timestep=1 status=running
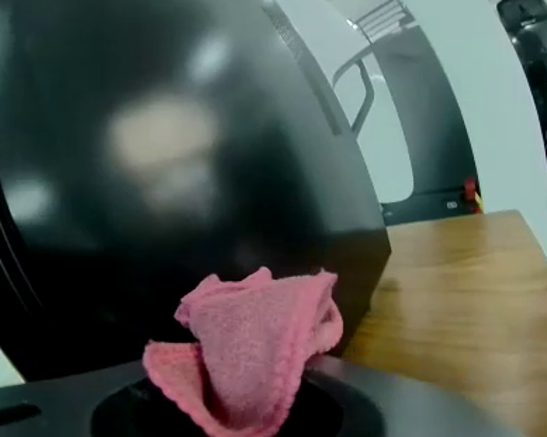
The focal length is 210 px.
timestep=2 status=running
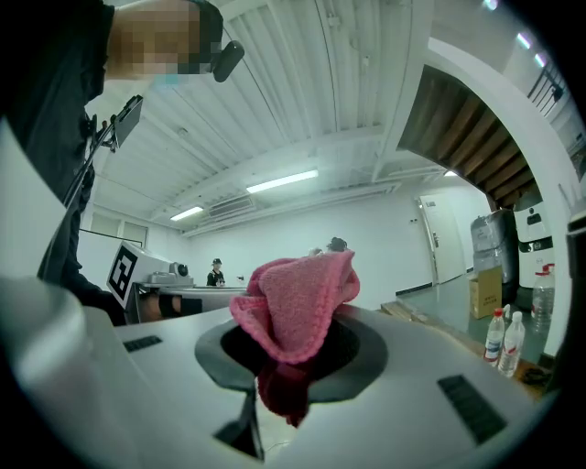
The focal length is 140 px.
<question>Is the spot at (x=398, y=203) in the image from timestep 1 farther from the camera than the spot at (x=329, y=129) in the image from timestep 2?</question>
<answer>no</answer>
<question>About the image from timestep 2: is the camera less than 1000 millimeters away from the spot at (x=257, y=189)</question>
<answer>no</answer>
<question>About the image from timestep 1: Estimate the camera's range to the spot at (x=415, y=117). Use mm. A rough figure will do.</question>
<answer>931 millimeters</answer>
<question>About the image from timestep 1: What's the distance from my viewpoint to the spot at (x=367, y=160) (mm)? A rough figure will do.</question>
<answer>1230 millimeters</answer>
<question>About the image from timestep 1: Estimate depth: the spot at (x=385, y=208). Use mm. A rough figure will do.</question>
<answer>1266 millimeters</answer>
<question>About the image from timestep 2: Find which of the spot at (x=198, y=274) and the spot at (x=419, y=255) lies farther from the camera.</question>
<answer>the spot at (x=198, y=274)</answer>
